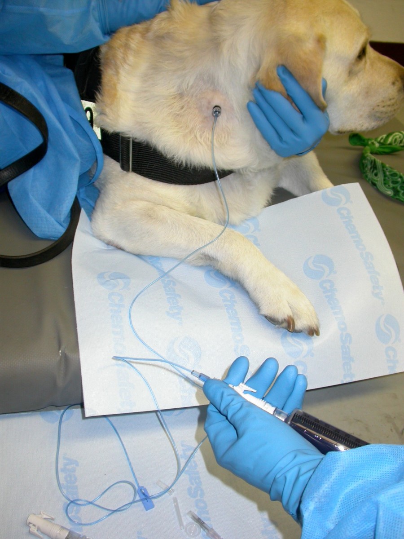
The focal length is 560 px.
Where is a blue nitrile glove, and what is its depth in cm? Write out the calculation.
Pixel: (261, 431)
Opposite edges: (234, 361), (295, 517)
Span in pixels = sqrt((295 - 234)^2 + (517 - 361)^2) = 168 px
Actual span: about 17.8 cm
Distance from the camera = focal length * actual span / span in pixels = 560 * 17.8 / 168 = 59.3 cm
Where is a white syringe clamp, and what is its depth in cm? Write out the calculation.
Pixel: (252, 398)
Opposite edges: (229, 383), (274, 411)
Span in pixels = sqrt((274 - 229)^2 + (411 - 383)^2) = 53 px
Actual span: about 6.1 cm
Distance from the camera = focal length * actual span / span in pixels = 560 * 6.1 / 53 = 64.5 cm
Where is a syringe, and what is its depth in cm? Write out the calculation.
Pixel: (300, 422)
Opposite edges: (192, 371), (358, 447)
Span in pixels = sqrt((358 - 192)^2 + (447 - 371)^2) = 183 px
Actual span: about 20.1 cm
Distance from the camera = focal length * actual span / span in pixels = 560 * 20.1 / 183 = 61.5 cm
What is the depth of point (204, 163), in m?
0.79
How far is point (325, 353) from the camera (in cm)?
79.0
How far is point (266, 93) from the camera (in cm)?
71.6
